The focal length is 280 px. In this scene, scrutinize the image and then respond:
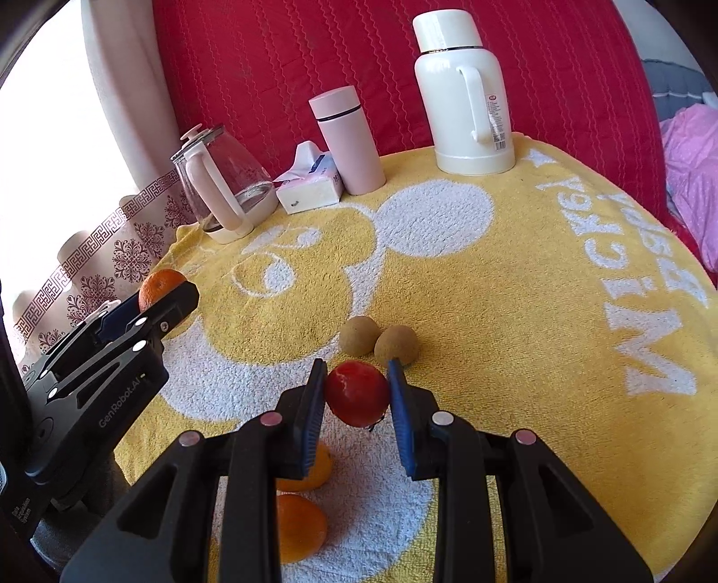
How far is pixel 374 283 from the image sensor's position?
0.23 m

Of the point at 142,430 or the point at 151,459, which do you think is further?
the point at 142,430

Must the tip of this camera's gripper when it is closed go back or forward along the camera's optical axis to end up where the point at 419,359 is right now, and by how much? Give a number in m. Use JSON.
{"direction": "forward", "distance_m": 0.041}

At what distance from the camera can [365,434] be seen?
0.479ft

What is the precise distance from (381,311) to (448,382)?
0.08 meters

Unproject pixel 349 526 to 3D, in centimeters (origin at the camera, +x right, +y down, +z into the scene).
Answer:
(-0.4, 12.0, 10.7)

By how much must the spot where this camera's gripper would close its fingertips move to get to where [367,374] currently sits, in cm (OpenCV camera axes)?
(0.3, -0.4, -1.9)

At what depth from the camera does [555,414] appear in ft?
0.36

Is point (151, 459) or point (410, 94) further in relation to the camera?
point (410, 94)

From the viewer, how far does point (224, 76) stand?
61.3cm

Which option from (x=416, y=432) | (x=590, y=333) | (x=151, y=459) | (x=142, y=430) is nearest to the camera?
(x=416, y=432)

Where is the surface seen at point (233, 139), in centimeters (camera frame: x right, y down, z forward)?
(-20.5, -26.1, 37.3)

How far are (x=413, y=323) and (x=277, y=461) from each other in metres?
0.14

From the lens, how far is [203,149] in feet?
1.05

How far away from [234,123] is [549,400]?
99.4 cm

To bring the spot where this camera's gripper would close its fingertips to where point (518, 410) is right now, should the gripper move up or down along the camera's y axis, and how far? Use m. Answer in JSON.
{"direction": "down", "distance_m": 0.026}

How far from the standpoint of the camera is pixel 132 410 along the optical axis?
2.78 inches

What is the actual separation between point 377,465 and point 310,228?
28.1cm

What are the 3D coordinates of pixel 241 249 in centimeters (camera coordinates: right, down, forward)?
(-16.8, -6.7, 37.4)

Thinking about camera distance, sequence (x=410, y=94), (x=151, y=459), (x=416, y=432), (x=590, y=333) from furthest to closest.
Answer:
(x=410, y=94), (x=151, y=459), (x=590, y=333), (x=416, y=432)

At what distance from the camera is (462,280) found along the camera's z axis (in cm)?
20.4

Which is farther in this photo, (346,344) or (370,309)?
(370,309)

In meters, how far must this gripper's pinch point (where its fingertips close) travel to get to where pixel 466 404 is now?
0.07

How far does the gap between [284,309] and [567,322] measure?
233 mm

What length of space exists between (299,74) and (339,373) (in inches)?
33.59

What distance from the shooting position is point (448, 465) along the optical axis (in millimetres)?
58

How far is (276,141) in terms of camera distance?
73.2 cm
